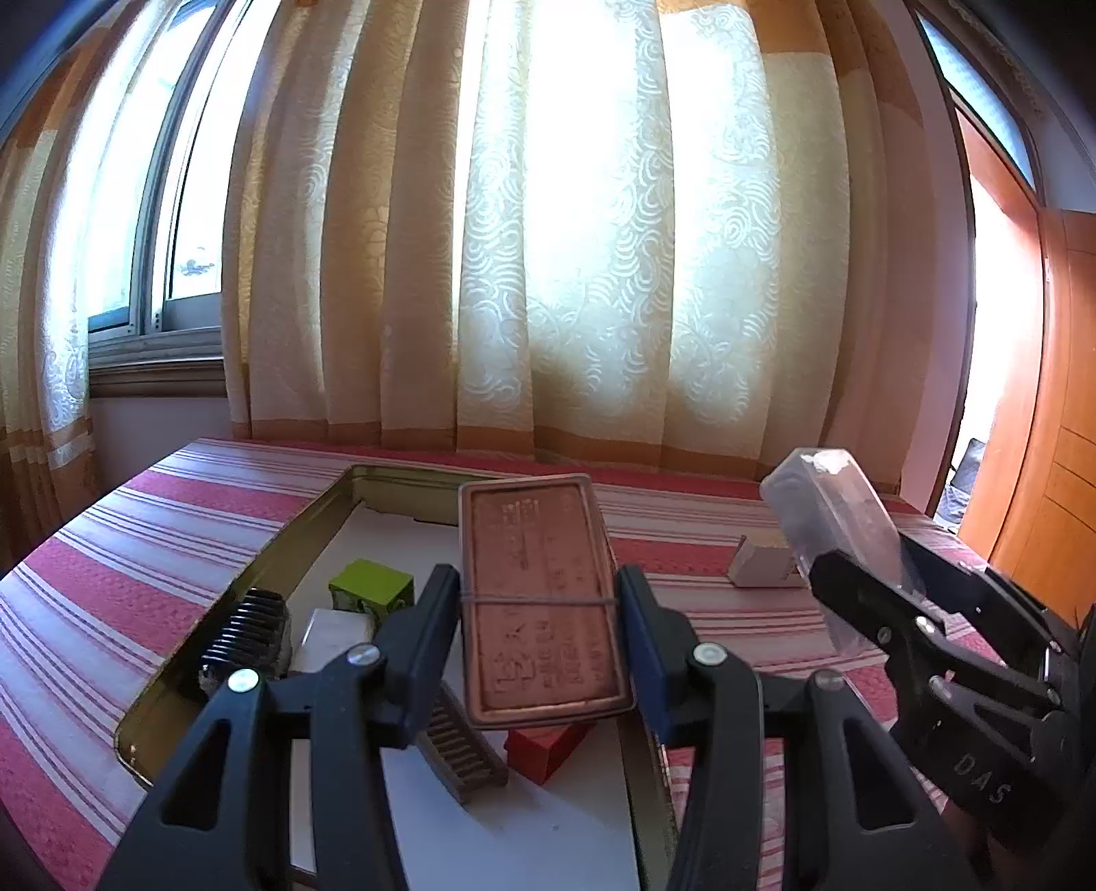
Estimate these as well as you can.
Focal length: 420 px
nearer of the green plastic block located at (367, 586) and the copper tin located at (546, 660): the copper tin
the copper tin located at (546, 660) width: 1.6 inches
